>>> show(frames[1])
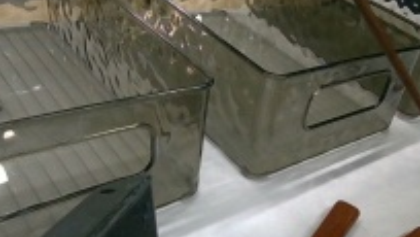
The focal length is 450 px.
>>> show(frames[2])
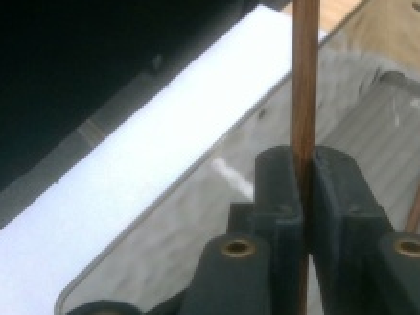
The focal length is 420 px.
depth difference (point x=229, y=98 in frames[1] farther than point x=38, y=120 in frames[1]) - 9.4 cm
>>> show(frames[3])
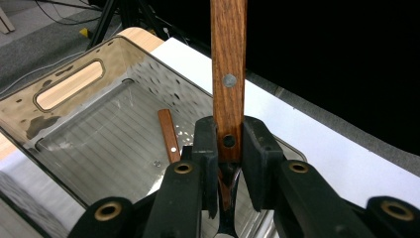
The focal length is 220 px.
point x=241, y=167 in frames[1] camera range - 29.4 cm
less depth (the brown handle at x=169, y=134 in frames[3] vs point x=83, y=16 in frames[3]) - The brown handle at x=169, y=134 in frames[3]
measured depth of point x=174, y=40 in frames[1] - 32.5 cm
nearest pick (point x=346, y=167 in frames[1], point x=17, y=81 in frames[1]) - Point x=346, y=167 in frames[1]
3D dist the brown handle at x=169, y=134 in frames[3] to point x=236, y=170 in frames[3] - 19.2 cm
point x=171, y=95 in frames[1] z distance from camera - 21.9 cm
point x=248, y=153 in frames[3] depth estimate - 8.3 cm
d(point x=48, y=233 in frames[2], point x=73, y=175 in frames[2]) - 5.2 cm
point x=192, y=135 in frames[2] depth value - 34.7 cm
